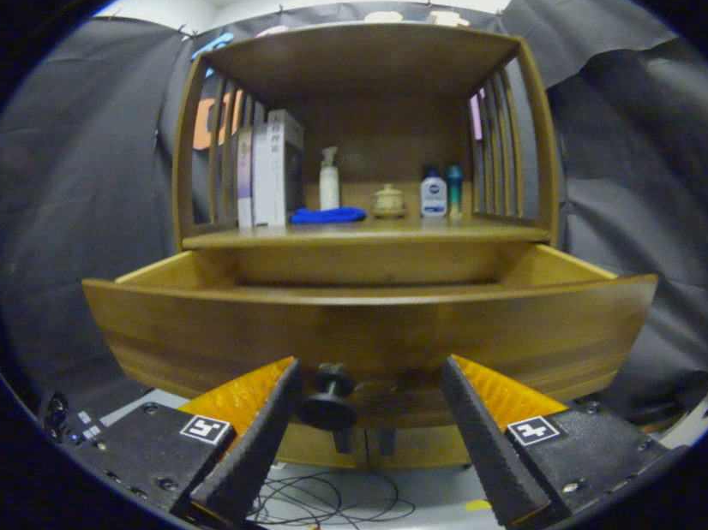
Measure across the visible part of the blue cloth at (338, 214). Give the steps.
True size ~ 14.9 cm
Endpoints: (291, 216), (366, 214)
Size in pixels = sqrt((366 - 291)**2 + (216 - 214)**2) = 75 px
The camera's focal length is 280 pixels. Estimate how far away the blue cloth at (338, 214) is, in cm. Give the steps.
Depth = focal length * true size / size in pixels = 280 * 14.9 / 75 = 55.6 cm
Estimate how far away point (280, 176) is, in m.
0.493
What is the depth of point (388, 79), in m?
0.496
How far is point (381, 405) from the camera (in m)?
0.159
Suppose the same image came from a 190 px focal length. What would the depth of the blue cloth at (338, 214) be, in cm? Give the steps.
Depth = focal length * true size / size in pixels = 190 * 14.9 / 75 = 37.7 cm
